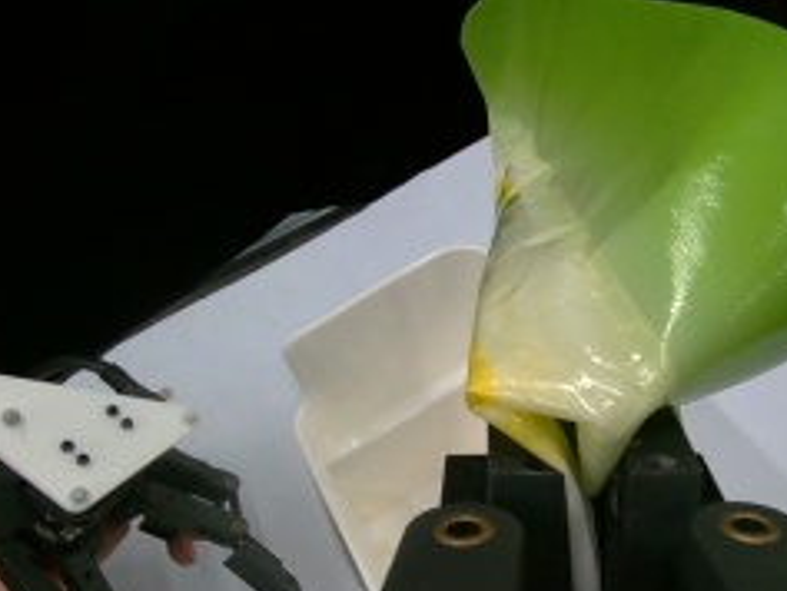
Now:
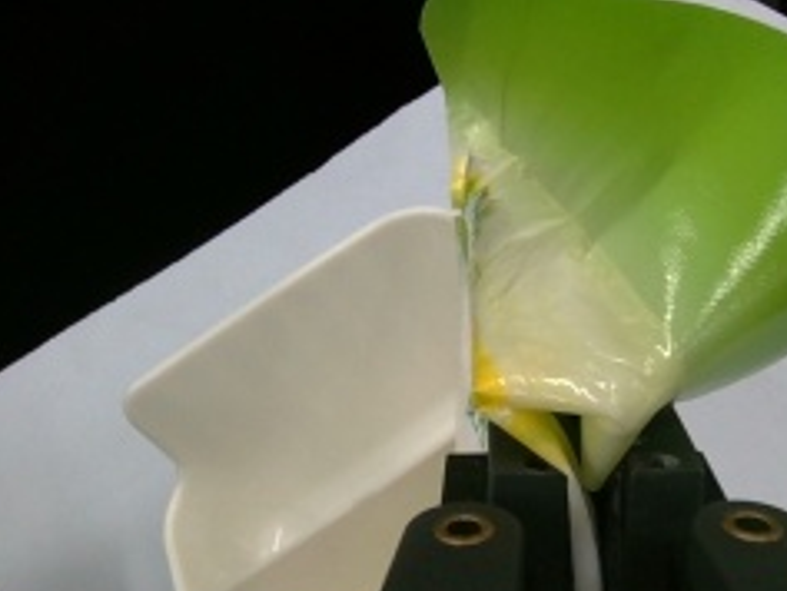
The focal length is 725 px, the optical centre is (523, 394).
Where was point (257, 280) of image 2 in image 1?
[319, 288]
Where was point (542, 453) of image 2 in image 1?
moved
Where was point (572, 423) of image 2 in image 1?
moved
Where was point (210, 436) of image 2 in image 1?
[326, 374]
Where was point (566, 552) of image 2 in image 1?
on the gripper
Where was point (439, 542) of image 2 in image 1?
on the gripper
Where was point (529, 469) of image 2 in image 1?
on the gripper
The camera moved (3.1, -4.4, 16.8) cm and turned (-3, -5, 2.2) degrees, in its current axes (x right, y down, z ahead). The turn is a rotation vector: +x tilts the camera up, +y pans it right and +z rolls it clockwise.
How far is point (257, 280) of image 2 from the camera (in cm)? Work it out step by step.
Match in image 1: (319, 288)
Lens distortion: small
Corrected for the turn = (319, 288) rotated by (3, 5, -2.2) degrees = (380, 258)
Shift in x = 380 − 257 = 123 px
Pixels from centre = 380 − 523 = -143 px
Depth = (focal length × move right − pixels from centre × move ahead) / shift = (725 × 3.1 − (-143) × 16.8) / 123 = (2247.5 − (-2402.4)) / 123 = 4649.9 / 123 = 37.8 cm
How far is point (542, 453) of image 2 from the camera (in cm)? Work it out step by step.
Match in image 1: it moved, so can't triangulate
Depth by eye ≈ 8.7 cm
